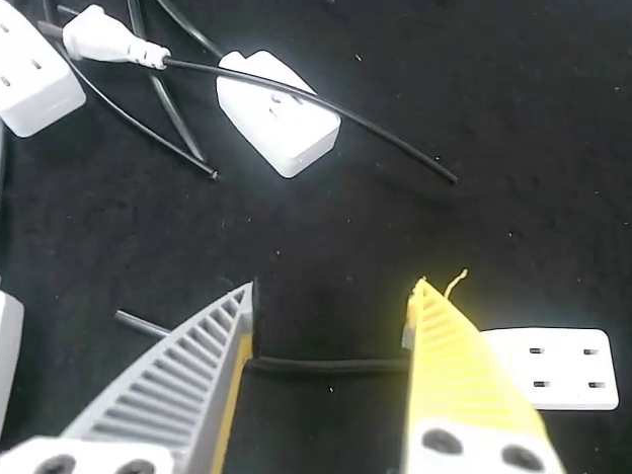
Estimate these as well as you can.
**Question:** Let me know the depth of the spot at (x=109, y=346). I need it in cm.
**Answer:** 16.0 cm

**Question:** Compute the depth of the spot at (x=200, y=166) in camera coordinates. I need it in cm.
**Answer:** 18.3 cm

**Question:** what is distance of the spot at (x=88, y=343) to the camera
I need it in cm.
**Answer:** 15.9 cm

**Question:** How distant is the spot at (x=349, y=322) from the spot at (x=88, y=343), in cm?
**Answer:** 9.4 cm

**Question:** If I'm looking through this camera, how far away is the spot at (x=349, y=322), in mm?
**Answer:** 178 mm

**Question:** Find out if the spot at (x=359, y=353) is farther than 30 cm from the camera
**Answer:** no

